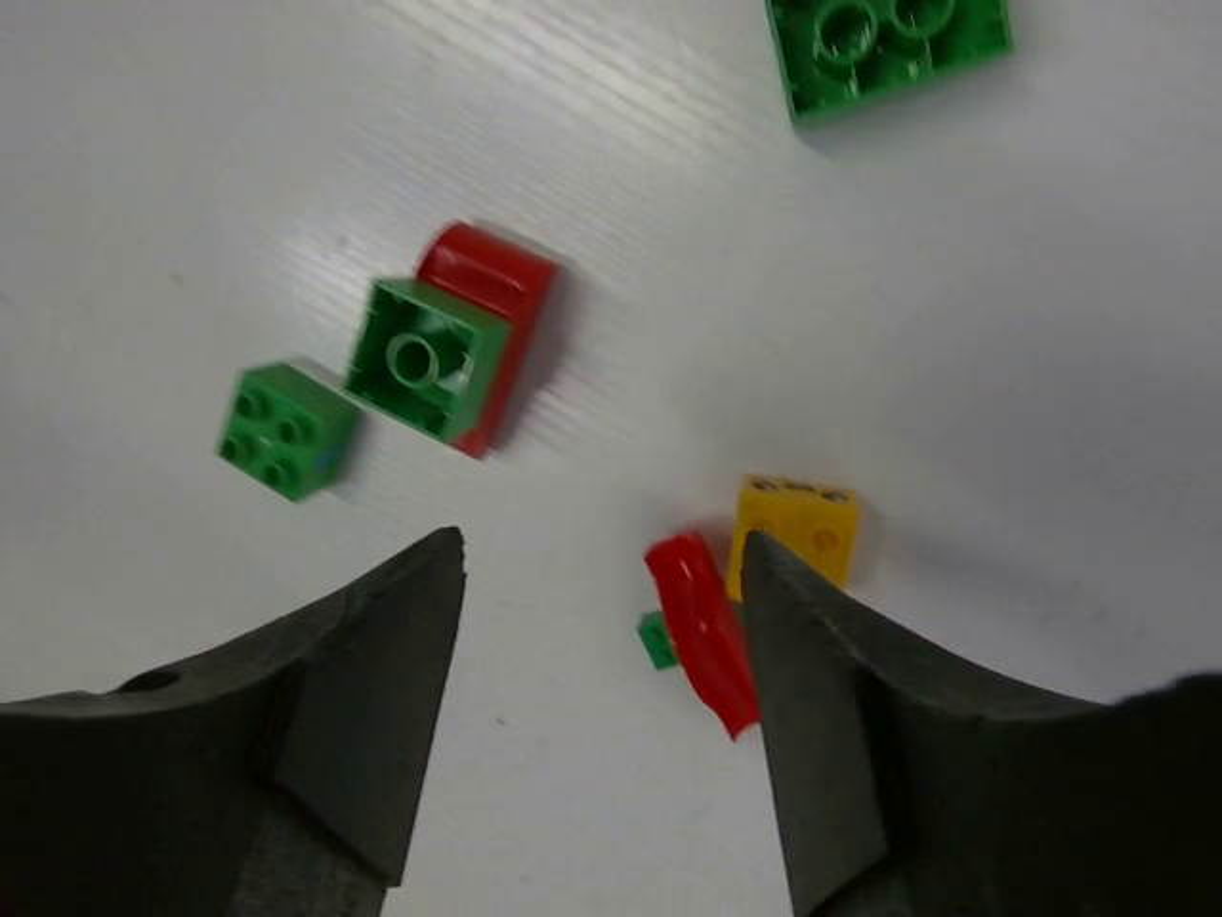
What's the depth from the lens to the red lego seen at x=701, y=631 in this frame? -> 8.2 inches
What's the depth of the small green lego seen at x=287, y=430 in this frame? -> 9.0 inches
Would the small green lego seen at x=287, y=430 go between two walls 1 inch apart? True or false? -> false
